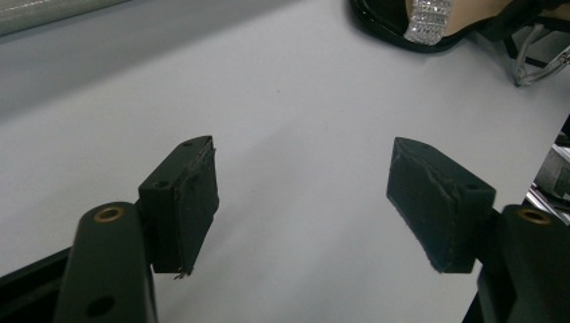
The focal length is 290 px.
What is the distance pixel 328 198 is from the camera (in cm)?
16.9

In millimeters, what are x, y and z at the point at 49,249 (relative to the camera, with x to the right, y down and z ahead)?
(-98, 36, 120)

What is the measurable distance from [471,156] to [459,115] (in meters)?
0.038

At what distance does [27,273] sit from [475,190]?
4.05 inches

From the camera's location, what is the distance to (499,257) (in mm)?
67

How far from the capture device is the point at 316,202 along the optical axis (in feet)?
0.542

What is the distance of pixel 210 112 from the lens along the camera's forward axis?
0.551 feet

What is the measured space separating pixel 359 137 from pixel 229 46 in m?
0.105

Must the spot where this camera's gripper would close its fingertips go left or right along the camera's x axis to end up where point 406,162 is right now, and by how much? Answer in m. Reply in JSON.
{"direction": "right", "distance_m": 0.036}

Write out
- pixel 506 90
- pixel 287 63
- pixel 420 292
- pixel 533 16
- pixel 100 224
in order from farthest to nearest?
pixel 506 90 → pixel 533 16 → pixel 287 63 → pixel 420 292 → pixel 100 224

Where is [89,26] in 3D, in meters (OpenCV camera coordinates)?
(-0.113, -0.078, 0.167)

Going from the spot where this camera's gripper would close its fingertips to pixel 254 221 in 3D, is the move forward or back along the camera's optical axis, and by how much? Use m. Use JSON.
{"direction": "forward", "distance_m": 0.043}

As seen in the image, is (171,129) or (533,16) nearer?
(171,129)

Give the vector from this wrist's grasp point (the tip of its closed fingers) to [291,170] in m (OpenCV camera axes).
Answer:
(-0.001, 0.010, 0.061)

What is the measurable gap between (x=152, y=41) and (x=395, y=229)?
0.608 ft

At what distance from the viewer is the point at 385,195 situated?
0.181 m

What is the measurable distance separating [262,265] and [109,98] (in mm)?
118

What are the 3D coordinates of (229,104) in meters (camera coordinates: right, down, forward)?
(-0.033, -0.034, 0.174)

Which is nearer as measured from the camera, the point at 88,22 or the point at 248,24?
the point at 88,22

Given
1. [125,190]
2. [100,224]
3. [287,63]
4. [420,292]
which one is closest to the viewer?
[100,224]

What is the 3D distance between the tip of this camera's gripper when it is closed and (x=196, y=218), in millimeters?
44

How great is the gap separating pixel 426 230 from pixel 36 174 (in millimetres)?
159

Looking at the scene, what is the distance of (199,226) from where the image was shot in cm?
8.7

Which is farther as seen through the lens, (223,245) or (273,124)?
(273,124)

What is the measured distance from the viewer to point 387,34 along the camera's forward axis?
0.234 m

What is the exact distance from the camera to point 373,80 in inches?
8.69

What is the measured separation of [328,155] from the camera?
0.593 ft
